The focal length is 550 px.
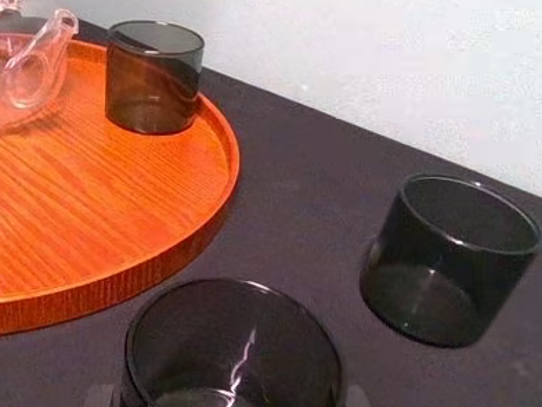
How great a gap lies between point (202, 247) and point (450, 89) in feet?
0.858

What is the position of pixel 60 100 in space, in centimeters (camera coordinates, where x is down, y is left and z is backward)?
(-7.7, 15.7, -39.6)

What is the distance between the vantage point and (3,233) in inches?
10.14

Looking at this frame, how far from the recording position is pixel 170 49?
387 millimetres

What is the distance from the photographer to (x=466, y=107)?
447 millimetres

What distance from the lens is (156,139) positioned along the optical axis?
37.6cm

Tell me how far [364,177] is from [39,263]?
0.778 ft

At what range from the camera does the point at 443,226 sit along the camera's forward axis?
300mm

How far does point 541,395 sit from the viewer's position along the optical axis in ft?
0.832

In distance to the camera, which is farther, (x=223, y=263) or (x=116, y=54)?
(x=116, y=54)

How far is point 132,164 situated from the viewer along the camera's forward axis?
1.120 ft

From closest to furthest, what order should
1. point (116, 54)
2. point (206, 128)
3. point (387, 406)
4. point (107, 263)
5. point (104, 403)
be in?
point (104, 403) < point (387, 406) < point (107, 263) < point (116, 54) < point (206, 128)

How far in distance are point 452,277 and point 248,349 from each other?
4.16 inches

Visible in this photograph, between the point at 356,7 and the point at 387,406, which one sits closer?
the point at 387,406

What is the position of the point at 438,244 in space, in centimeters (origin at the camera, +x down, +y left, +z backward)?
(1.8, -7.2, -24.4)

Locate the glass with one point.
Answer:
[231, 375]

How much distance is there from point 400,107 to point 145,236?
27.3 centimetres

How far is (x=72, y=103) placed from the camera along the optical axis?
39.7cm
